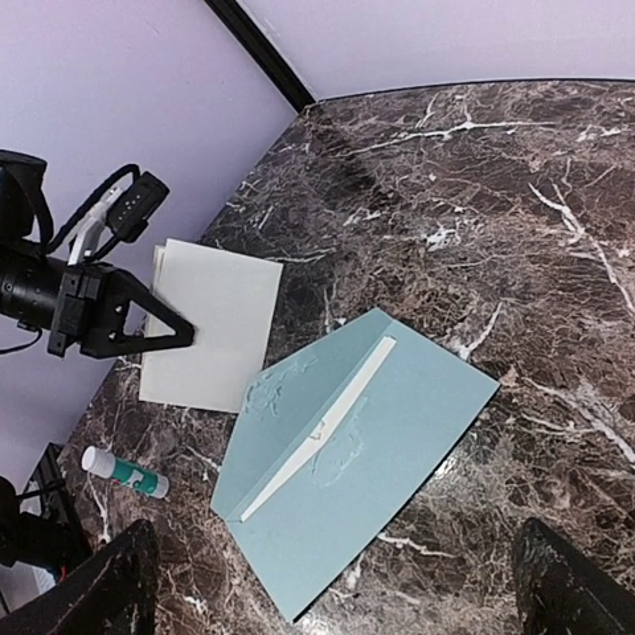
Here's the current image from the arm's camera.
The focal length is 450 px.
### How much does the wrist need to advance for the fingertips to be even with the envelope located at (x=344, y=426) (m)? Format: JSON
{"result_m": 0.203}

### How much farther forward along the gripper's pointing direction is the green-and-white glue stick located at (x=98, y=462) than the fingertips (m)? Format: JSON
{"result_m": 0.196}

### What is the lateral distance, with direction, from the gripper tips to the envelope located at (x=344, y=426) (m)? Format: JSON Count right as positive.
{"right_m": 0.007}

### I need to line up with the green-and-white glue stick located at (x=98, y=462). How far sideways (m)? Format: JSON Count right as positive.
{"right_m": -0.207}

